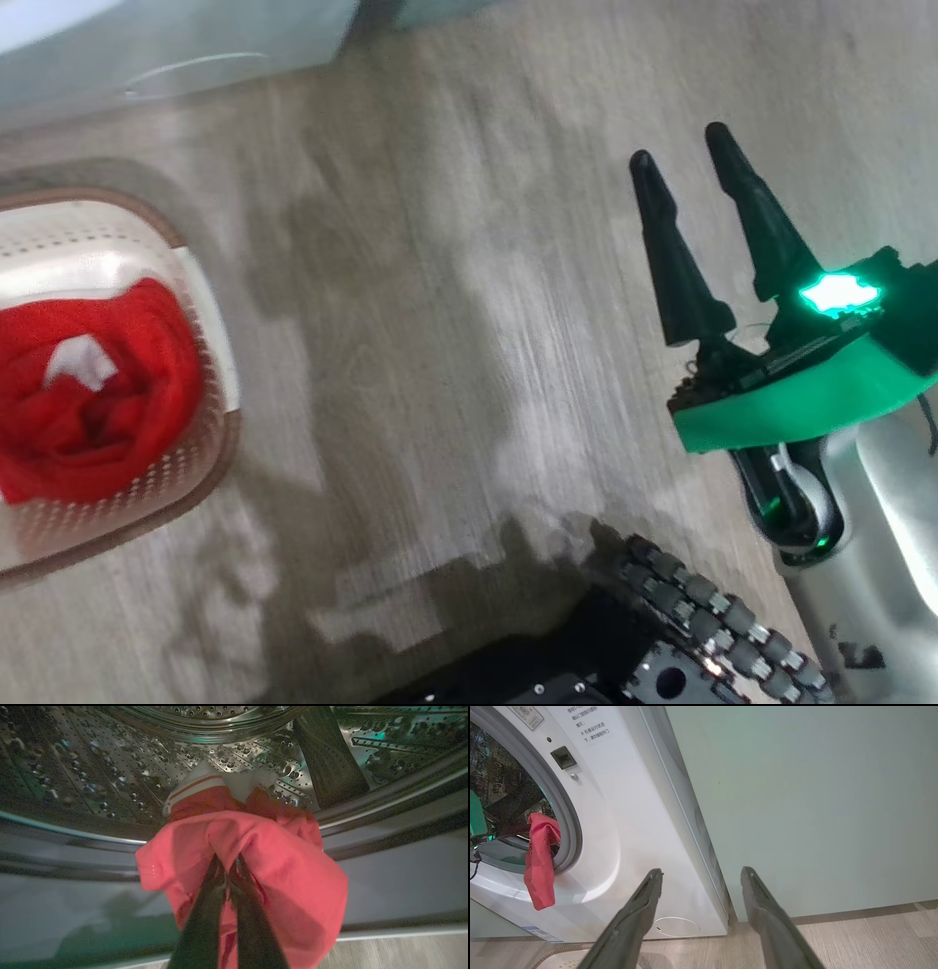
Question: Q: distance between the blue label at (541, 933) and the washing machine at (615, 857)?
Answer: roughly 49 centimeters

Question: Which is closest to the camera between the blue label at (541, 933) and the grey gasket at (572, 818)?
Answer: The nearer one is the grey gasket.

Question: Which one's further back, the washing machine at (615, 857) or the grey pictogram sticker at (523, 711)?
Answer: The washing machine, I'd say.

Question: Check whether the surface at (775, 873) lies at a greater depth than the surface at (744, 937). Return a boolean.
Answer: false

